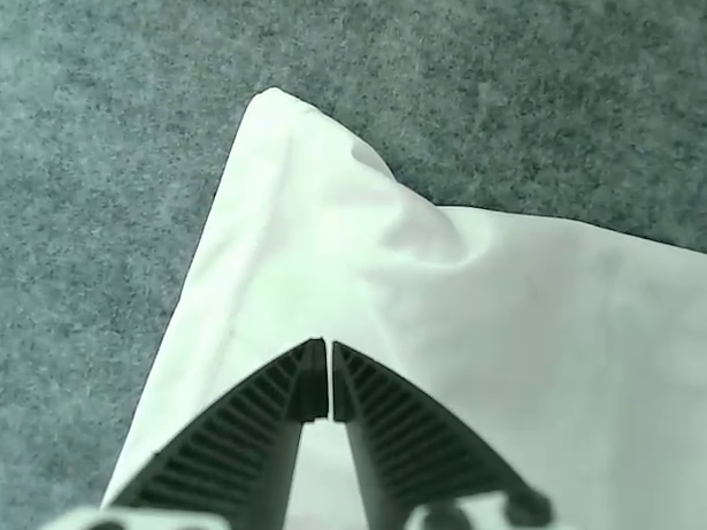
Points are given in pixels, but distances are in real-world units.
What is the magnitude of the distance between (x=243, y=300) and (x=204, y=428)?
0.282ft

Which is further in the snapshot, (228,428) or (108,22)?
(108,22)

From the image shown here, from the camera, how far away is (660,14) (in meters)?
0.19

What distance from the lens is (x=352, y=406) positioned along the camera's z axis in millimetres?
106

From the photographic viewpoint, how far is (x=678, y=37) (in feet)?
0.61

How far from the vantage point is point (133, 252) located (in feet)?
0.59

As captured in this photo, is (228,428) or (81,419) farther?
(81,419)

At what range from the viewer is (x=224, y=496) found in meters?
0.08

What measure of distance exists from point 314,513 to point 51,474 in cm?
9.0

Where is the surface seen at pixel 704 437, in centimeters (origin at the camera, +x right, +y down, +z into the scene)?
(12.5, 6.1, 18.4)

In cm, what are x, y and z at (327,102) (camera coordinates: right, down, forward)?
(-0.9, -5.7, 18.2)

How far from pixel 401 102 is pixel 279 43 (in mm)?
47

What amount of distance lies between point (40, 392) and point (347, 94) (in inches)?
5.76

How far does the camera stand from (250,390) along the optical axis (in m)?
0.11

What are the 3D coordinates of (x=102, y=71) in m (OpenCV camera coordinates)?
(-0.086, -0.066, 0.180)

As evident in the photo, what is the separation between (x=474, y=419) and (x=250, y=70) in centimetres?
14.3

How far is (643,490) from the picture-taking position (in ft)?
0.60

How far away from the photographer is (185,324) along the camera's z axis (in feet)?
0.58

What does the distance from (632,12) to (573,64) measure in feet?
0.10

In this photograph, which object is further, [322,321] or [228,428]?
[322,321]

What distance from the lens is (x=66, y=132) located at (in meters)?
0.18
